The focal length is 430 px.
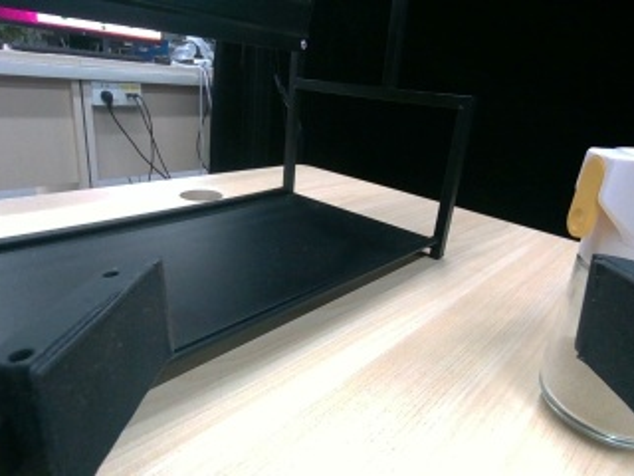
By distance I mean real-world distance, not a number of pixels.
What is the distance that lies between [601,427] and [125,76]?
5.682 feet

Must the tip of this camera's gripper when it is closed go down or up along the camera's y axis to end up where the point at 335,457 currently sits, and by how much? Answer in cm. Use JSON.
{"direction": "down", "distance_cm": 8.3}

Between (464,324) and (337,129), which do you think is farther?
(337,129)

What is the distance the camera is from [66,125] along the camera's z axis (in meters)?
1.480

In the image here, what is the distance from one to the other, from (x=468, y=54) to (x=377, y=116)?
301 millimetres

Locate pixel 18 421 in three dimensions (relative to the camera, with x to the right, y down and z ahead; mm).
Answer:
(-38, 24, 57)

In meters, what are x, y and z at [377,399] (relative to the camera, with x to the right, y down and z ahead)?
(0.030, 0.079, 0.208)

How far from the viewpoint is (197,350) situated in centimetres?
21.4

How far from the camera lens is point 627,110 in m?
0.904

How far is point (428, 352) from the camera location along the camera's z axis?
24.9 cm

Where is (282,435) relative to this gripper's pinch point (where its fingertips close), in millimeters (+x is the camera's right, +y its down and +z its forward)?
(-31, 78, 72)

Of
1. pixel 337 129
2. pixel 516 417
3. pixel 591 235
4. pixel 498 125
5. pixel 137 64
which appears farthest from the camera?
pixel 137 64

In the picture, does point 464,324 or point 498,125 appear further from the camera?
point 498,125

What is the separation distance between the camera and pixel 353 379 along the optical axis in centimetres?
22.1

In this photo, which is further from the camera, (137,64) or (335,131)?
(137,64)

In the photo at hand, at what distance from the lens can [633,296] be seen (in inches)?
2.95

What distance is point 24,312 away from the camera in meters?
0.247

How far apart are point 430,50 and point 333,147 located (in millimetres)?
416

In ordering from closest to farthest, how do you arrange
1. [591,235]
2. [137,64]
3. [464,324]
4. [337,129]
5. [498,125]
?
[591,235], [464,324], [498,125], [337,129], [137,64]

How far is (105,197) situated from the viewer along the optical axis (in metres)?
0.488

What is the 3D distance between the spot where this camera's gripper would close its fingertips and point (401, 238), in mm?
283

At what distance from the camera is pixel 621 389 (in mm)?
78

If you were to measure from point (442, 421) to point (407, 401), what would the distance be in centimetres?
1.9

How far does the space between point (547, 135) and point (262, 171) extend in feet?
2.429

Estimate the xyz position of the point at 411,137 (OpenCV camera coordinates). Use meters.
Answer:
(0.270, -0.286, 1.215)

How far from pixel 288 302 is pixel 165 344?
0.562ft

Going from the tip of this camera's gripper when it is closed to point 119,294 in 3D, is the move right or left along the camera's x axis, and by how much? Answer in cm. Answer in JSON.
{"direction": "left", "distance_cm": 5.0}
